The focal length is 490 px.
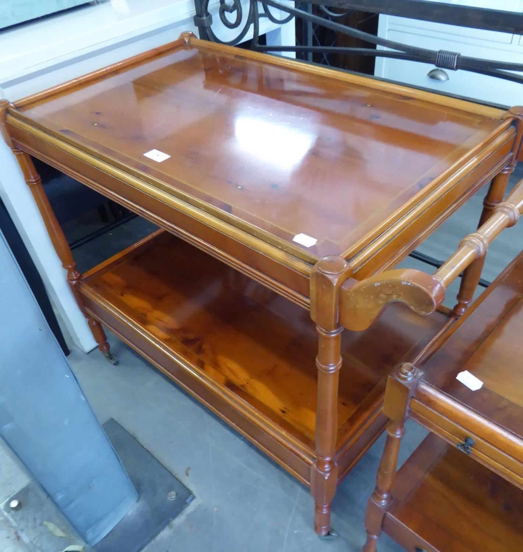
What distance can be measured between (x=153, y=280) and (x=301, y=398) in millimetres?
615

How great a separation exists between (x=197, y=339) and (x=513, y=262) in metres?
0.74

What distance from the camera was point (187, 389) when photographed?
1.24 m

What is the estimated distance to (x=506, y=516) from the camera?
2.79ft

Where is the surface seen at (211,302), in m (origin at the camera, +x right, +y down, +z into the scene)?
(-0.14, 0.07, 1.36)

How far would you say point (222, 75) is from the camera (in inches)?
47.1

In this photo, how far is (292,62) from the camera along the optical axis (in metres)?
1.20

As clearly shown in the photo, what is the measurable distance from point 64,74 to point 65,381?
0.80 metres

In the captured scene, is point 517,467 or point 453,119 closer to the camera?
point 517,467

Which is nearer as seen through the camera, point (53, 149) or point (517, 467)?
point (517, 467)

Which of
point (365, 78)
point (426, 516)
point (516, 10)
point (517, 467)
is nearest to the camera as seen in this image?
point (517, 467)

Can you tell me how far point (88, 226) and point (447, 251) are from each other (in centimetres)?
149

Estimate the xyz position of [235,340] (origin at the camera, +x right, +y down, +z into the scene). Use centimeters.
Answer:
(-7, 16, 124)

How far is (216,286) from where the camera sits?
1.41 m

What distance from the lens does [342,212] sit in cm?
75

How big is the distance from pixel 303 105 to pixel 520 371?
661 millimetres

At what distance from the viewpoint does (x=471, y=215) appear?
2.02 metres

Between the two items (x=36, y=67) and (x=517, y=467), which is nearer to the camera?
(x=517, y=467)

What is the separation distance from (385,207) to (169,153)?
42 centimetres

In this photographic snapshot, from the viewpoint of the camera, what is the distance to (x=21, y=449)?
2.82ft

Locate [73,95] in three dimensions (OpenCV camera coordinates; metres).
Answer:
(-0.45, -0.43, 1.17)

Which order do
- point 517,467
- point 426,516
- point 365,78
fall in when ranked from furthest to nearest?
point 365,78, point 426,516, point 517,467

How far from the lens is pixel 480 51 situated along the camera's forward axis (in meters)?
1.82
